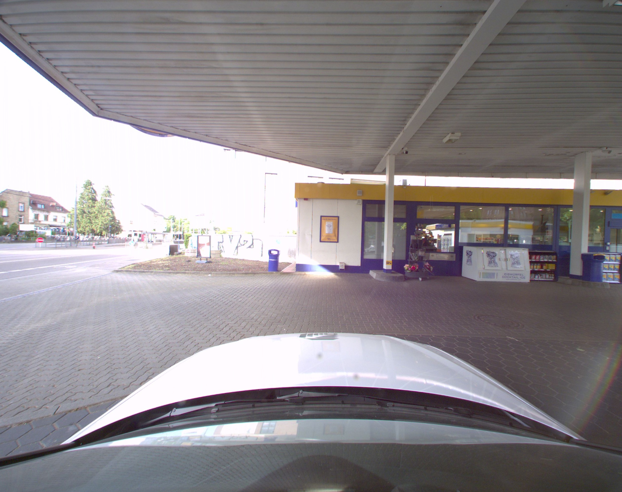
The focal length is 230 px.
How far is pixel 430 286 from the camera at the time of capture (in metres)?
7.17

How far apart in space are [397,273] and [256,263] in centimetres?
847

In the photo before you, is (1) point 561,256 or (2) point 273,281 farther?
(1) point 561,256

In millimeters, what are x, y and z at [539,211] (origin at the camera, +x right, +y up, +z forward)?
(10129, 1492, 10526)

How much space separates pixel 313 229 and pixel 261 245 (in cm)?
740

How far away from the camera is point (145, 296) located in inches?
250

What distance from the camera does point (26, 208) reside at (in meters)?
61.0

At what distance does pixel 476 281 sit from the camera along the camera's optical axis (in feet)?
26.9

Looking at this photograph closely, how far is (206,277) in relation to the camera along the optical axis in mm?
8970

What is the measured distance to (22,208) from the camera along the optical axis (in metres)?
60.5

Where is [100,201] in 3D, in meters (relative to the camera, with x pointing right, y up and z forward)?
(-58.71, 11.70, 63.59)

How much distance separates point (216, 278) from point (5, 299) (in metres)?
5.31

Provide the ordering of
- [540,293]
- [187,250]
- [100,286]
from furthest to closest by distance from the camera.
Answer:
[187,250]
[100,286]
[540,293]

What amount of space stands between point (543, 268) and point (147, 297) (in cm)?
1328

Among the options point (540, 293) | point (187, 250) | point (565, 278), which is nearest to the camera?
point (540, 293)

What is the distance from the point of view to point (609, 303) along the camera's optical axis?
5829 millimetres

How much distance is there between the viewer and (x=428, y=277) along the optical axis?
841 cm

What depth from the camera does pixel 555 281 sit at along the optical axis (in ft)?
27.9

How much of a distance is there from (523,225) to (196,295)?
17.1 m

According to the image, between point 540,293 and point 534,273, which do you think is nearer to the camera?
point 540,293

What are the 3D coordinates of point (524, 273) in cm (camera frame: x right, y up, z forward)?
(739, -99, 822)

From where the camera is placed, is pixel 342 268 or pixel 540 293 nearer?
pixel 540 293

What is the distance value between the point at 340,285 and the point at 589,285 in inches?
327
